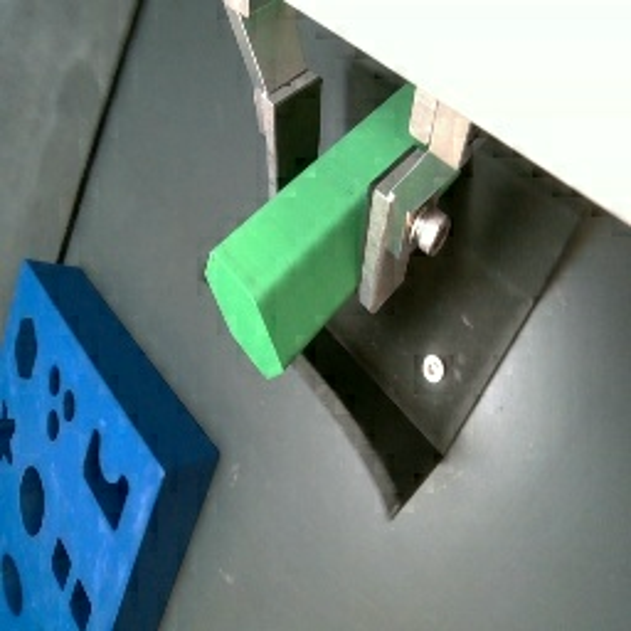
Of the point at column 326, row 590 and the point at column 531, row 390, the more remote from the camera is the point at column 326, row 590.
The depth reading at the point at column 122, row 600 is 9.9 inches.
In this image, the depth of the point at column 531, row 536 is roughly 7.0 inches.
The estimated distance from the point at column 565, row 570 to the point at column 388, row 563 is 3.3 inches.
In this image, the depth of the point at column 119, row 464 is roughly 10.1 inches.
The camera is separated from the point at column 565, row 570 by 6.7 inches.
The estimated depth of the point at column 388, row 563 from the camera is 8.3 inches.
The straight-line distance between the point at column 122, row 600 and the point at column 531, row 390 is 10.4 inches.
